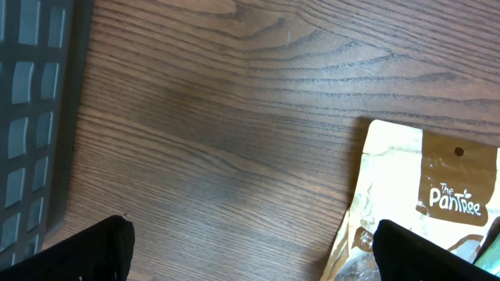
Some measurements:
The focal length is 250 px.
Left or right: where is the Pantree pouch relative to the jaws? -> Right
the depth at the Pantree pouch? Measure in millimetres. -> Roughly 193mm
